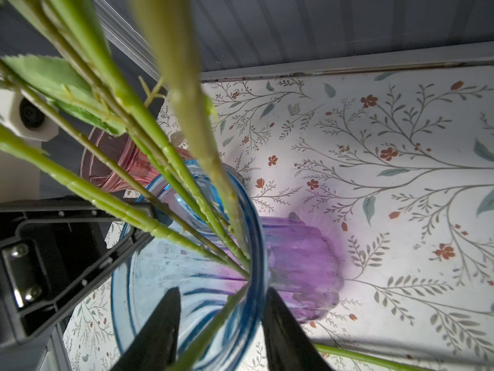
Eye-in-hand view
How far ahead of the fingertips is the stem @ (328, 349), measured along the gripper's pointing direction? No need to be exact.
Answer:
6 cm
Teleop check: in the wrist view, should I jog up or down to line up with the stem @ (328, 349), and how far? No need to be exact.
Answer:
Down 17 cm
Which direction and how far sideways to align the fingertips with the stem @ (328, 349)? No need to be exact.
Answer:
Right 12 cm
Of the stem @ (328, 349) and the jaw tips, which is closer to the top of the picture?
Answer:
The jaw tips
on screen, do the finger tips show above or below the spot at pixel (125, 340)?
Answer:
Above
